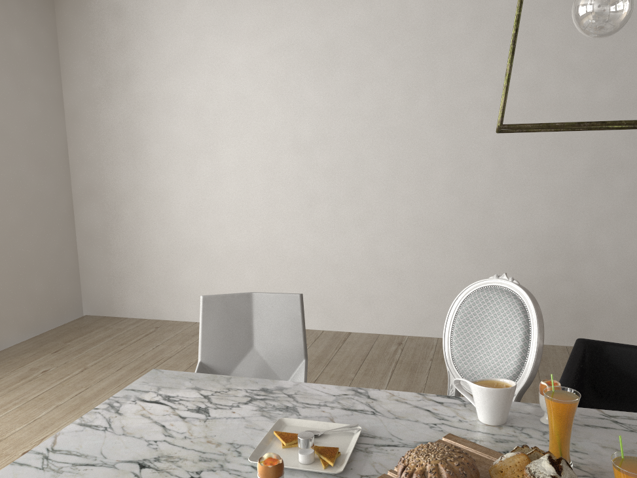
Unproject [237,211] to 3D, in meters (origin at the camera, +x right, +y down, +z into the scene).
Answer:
(-0.57, -0.19, 4.07)

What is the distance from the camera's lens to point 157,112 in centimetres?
413

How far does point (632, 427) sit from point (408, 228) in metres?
2.46

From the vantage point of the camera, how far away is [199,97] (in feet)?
13.2

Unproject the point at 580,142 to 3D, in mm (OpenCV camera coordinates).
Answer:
(1534, -565, 3390)

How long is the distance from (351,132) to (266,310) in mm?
1968

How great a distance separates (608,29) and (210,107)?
339cm

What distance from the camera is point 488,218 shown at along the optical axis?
3.60 m

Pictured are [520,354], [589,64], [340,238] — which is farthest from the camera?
[340,238]

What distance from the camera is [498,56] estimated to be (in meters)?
3.45

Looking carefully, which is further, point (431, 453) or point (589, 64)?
point (589, 64)

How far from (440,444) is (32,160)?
3.80 m

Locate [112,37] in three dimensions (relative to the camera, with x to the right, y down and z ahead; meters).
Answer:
(-1.46, -1.43, 4.14)

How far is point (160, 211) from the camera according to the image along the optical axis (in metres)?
4.25

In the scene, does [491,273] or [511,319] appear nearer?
[511,319]

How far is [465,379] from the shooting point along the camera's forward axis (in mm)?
1418

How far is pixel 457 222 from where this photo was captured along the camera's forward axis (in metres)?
3.66

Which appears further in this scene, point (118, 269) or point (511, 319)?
point (118, 269)

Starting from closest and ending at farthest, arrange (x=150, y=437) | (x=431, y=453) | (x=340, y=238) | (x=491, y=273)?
(x=431, y=453), (x=150, y=437), (x=491, y=273), (x=340, y=238)

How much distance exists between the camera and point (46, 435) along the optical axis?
103 inches

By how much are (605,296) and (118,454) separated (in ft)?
10.1

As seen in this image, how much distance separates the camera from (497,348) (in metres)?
1.82

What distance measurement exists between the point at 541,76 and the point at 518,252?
1.05 meters
